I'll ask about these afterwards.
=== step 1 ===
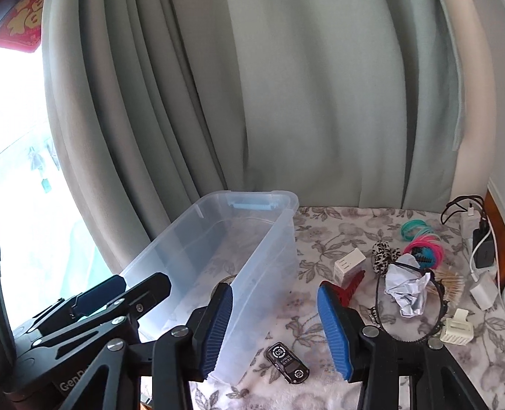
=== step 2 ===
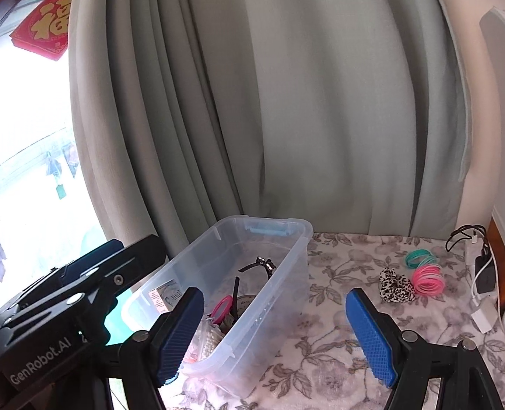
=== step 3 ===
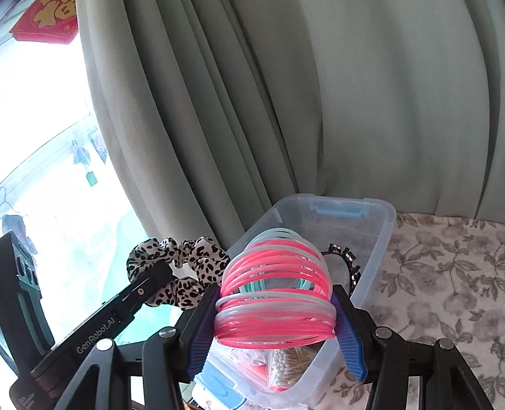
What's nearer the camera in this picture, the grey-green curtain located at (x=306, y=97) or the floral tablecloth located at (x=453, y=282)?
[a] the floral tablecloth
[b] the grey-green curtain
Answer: [a]
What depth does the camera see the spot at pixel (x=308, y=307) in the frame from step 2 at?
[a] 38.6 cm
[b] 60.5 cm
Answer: [a]
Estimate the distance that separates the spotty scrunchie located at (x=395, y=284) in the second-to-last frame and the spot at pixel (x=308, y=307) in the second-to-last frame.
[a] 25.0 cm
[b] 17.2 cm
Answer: [b]
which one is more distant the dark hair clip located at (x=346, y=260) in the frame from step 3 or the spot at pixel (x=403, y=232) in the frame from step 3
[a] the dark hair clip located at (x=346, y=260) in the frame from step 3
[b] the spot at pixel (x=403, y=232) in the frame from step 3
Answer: [b]
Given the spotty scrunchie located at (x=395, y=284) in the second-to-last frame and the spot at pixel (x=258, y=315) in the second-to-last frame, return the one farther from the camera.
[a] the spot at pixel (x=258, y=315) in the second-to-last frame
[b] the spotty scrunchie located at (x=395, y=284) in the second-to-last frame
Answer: [b]
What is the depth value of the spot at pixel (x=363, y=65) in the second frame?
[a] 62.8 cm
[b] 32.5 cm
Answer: [b]
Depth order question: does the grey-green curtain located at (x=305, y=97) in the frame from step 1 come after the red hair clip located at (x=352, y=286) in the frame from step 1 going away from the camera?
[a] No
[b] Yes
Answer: [b]
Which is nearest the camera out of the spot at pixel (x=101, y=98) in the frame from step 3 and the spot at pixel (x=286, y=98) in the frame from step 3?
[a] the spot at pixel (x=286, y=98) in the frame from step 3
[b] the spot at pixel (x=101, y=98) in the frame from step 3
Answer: [b]
